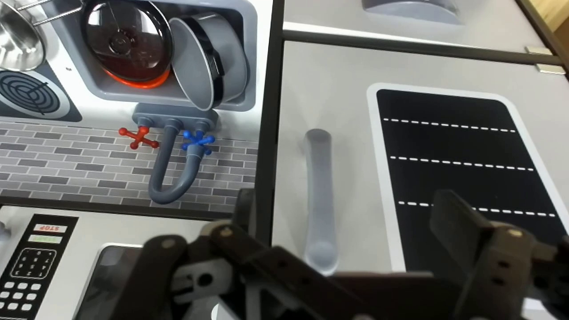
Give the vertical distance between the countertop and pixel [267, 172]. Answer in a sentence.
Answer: Its height is 23.9 cm.
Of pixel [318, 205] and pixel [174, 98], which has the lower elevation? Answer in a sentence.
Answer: It's pixel [174, 98].
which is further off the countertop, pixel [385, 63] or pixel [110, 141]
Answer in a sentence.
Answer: Pixel [385, 63] is higher.
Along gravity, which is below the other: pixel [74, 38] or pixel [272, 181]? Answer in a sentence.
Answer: It's pixel [74, 38].
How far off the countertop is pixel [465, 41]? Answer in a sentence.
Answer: It's 5.6 cm up.
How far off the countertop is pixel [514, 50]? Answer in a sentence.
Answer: It's 5.9 cm up.
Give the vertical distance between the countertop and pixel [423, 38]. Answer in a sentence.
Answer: Its height is 6.4 cm.
